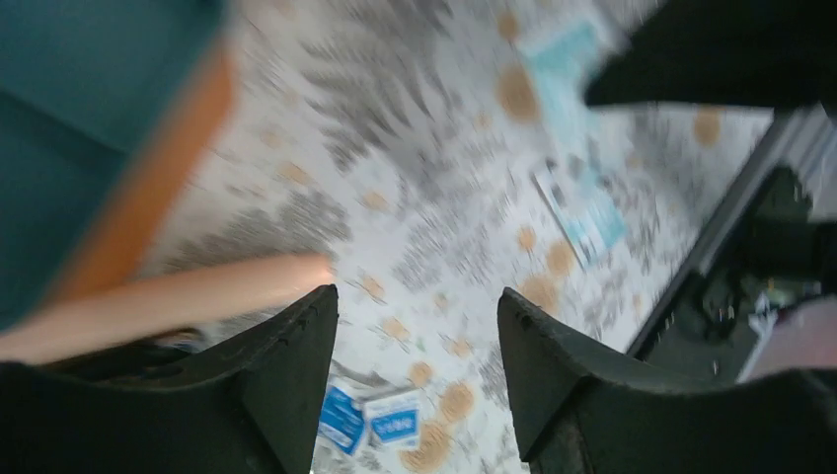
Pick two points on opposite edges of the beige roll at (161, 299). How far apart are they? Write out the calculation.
True size ~ 3.1 cm
Edge pixels: (156, 277), (169, 330)
Apparent size = sqrt((169 - 156)**2 + (330 - 277)**2) = 55 px
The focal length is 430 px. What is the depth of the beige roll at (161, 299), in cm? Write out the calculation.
Depth = focal length * true size / apparent size = 430 * 3.1 / 55 = 24.2 cm
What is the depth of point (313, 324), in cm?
11.6
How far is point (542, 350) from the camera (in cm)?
9.2
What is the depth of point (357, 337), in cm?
30.6
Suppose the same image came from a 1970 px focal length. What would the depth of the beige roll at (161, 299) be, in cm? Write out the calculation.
Depth = focal length * true size / apparent size = 1970 * 3.1 / 55 = 111.0 cm
